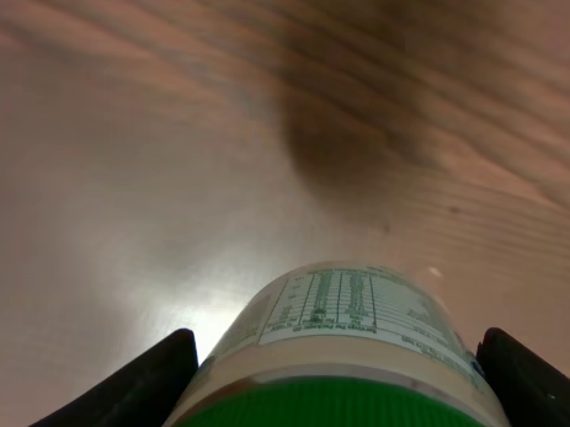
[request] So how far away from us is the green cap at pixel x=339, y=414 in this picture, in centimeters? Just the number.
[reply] 5.6
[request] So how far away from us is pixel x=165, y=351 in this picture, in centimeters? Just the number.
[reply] 8.8
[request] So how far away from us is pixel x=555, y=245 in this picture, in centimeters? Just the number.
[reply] 21.6
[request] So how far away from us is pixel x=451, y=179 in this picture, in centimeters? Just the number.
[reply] 20.5
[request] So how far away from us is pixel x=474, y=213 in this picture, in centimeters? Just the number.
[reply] 21.0
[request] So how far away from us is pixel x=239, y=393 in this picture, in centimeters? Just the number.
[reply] 6.3
